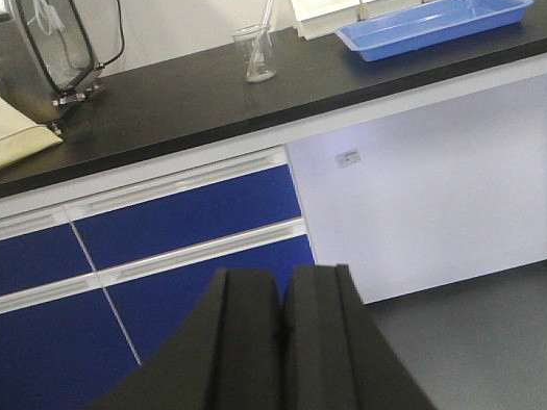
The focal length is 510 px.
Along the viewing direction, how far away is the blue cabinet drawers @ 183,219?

Approx. 91.6 cm

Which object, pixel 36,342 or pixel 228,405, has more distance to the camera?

Pixel 36,342

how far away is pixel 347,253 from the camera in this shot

Approx. 139.5 cm

